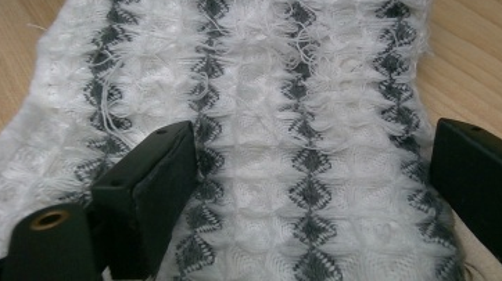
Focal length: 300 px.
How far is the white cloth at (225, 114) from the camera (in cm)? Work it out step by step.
True span: about 13.1 cm
Edge pixels: (15, 114), (425, 114)
Apparent span = 425 - 15 = 410 px
Distance = focal length * true span / apparent span = 300 * 13.1 / 410 = 9.6 cm
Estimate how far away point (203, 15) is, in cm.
11.5
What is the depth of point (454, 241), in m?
0.084
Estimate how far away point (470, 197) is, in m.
0.076
